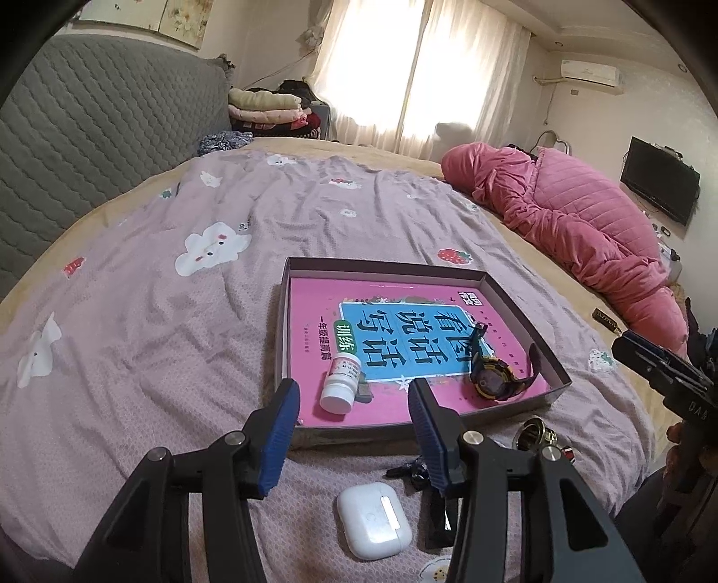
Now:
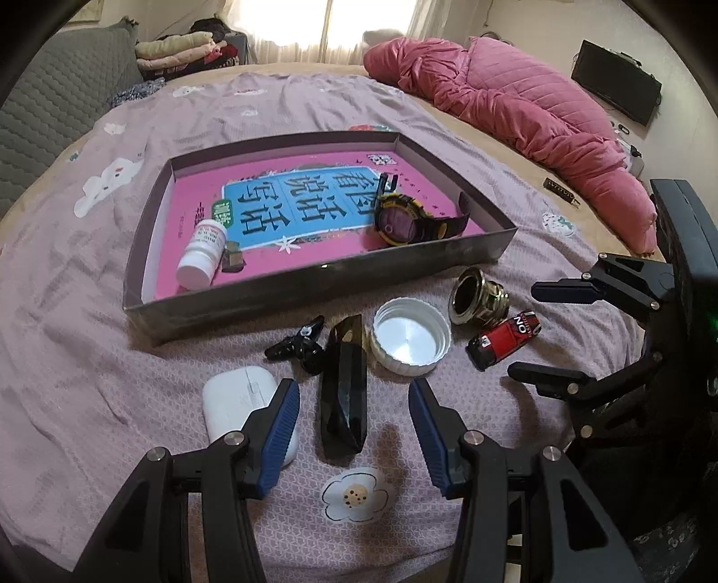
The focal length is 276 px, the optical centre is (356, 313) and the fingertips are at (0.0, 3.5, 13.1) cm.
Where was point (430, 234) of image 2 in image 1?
[512, 391]
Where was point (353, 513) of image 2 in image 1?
out of view
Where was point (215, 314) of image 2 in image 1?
[353, 440]
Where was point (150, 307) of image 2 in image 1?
[307, 430]
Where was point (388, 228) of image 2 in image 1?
[482, 383]
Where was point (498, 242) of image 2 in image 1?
[556, 394]
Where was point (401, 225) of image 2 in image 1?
[493, 383]
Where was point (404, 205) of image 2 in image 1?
[501, 370]
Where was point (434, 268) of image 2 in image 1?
[508, 414]
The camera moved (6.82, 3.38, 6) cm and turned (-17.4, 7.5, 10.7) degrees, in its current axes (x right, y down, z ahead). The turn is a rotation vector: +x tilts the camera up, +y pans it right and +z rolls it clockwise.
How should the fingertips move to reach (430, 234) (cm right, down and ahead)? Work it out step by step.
Match in image 1: (512, 391)
Lens distortion: too large to triangulate
Depth ≈ 19.0 cm
Right of the camera ≈ 5.4 cm
Down from the camera ≈ -5.8 cm
Offset = (right, down, depth) - fingertips = (5.4, -5.8, 19.0) - (0.0, 3.5, 13.1) = (5.4, -9.3, 5.9) cm
Is that point where the fingertips would close? no
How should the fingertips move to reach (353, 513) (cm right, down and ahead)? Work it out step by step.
Match in image 1: out of view, so can't triangulate
Depth ≈ 11.1 cm
Right of the camera ≈ -0.1 cm
Down from the camera ≈ 9.9 cm
Offset = (right, down, depth) - fingertips = (-0.1, 9.9, 11.1) - (0.0, 3.5, 13.1) = (-0.1, 6.4, -2.0) cm
Is that point where the fingertips would close? no
